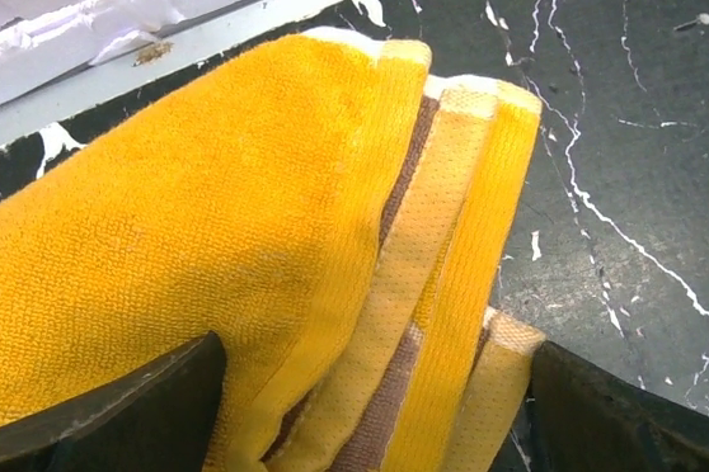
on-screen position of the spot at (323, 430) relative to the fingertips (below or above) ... Below.
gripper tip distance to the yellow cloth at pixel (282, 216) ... 2 in.
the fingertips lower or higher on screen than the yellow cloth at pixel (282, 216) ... Lower.
